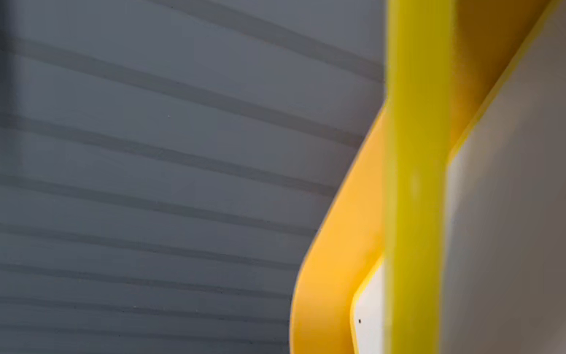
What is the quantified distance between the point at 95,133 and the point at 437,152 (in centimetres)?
33.0

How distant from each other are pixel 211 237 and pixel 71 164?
10.9cm

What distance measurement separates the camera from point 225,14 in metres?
0.287

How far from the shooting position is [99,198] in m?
0.396

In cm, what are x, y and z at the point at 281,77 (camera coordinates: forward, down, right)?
(31.2, -5.5, 0.3)

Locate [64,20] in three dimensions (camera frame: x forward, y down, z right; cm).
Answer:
(29.7, -7.2, -10.5)

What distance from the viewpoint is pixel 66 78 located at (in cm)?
32.2

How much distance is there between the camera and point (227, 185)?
0.382m

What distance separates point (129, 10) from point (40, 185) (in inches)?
6.10

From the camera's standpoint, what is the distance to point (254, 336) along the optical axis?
0.556 m

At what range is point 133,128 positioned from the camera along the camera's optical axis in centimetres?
34.8

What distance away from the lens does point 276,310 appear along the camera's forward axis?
51.7cm

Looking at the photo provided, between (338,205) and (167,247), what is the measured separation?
15.6 cm

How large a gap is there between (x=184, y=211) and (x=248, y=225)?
1.90 inches

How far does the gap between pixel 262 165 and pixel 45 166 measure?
0.450ft

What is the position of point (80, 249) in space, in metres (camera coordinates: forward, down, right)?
(0.441, 0.057, -0.153)

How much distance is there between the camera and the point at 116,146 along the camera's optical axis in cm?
35.9

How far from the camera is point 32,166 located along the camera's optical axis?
37.5 cm
